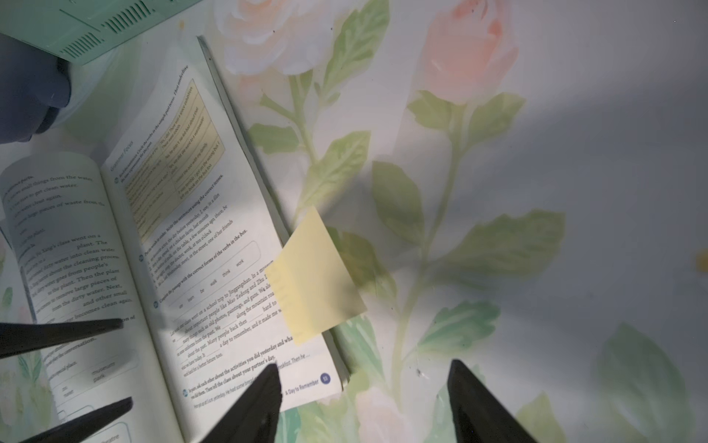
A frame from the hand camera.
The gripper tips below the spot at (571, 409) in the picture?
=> No
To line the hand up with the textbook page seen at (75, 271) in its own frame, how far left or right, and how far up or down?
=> Left: 22.2 cm; down: 2.9 cm
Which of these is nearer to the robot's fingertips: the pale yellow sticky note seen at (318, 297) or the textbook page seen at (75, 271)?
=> The pale yellow sticky note
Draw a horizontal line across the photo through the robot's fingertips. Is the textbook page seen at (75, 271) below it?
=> No
